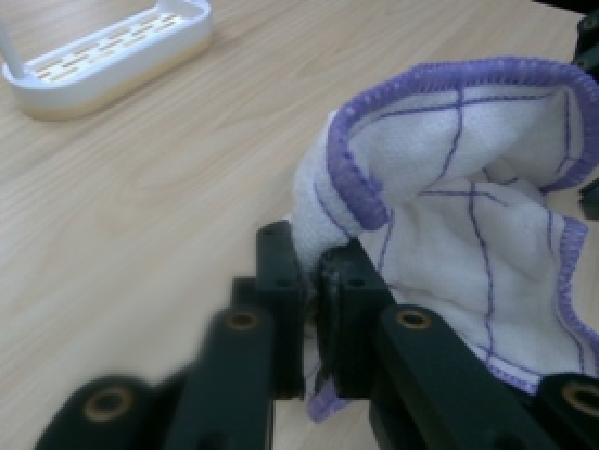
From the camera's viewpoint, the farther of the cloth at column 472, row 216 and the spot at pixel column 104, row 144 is the spot at pixel column 104, row 144.
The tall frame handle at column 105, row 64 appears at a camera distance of 25.9 centimeters.
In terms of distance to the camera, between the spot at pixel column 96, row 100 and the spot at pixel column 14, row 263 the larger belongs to the spot at pixel column 96, row 100.
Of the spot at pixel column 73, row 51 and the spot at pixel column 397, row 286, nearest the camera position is the spot at pixel column 397, row 286.
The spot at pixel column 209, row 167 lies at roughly 24.1 centimeters from the camera.
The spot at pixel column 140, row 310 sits 17.9 centimeters from the camera.
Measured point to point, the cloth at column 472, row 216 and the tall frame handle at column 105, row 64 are 24.4 centimeters apart.
